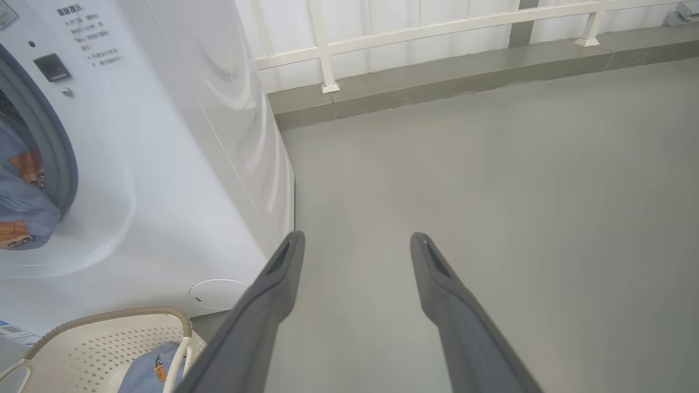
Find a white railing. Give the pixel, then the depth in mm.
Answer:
(437, 33), 1034 mm

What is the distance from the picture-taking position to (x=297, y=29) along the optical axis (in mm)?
1012

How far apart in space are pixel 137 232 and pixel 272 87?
1.03 metres

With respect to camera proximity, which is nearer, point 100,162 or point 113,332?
point 100,162

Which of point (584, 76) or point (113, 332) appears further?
point (584, 76)

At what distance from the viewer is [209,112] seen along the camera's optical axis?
12.59 inches

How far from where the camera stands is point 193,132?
276 millimetres

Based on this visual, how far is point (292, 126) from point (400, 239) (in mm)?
720

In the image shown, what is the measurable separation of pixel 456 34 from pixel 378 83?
1.414 ft

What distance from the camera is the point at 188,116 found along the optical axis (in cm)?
27.3

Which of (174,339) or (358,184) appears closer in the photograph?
(174,339)

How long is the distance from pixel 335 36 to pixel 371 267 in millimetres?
969

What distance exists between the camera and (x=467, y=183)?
27.71 inches

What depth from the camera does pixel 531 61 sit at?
1.03 meters

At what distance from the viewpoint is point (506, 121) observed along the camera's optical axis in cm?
87.9

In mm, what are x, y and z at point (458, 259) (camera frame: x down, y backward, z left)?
(84, -551, -226)

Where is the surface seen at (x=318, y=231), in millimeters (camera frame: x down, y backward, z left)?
(31, -668, 75)

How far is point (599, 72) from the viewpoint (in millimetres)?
1035
